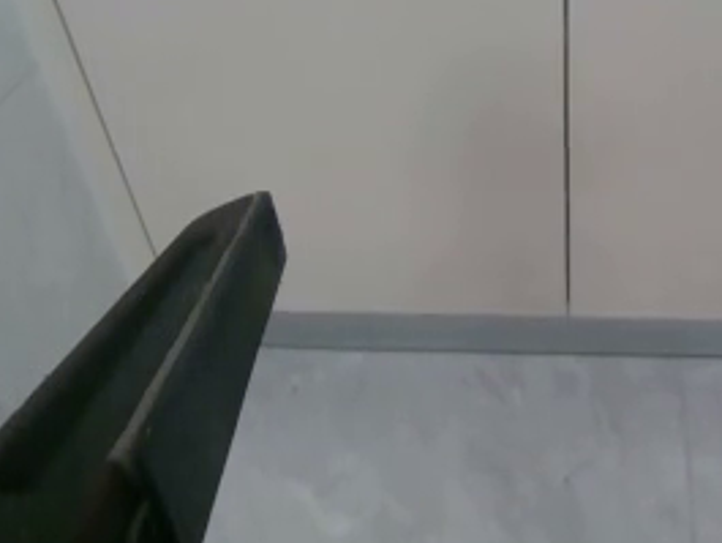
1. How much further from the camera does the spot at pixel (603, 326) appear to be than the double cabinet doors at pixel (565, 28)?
Approximately 28.6 cm
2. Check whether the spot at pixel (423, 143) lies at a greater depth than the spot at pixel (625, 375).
No
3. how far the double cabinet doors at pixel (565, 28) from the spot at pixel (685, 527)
Approximately 48.2 cm
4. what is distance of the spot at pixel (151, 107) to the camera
Approximately 82.6 cm
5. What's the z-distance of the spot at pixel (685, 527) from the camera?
Approximately 80.5 cm
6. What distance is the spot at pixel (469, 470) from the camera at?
Approximately 91.2 cm
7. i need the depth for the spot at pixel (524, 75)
Approximately 72.1 cm
